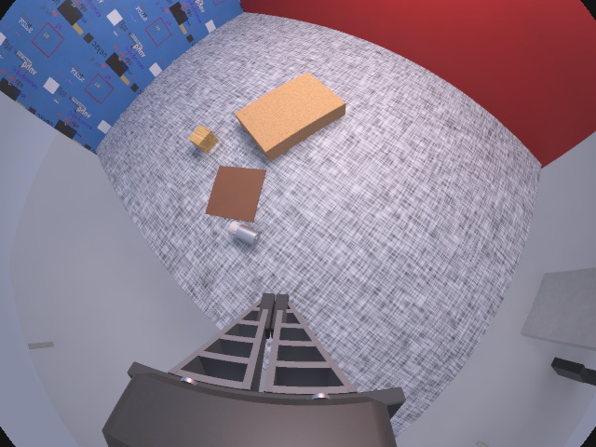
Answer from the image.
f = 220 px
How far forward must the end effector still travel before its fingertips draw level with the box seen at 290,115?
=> 0.337 m
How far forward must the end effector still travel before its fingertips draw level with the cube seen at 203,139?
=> 0.335 m
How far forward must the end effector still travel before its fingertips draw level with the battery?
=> 0.242 m
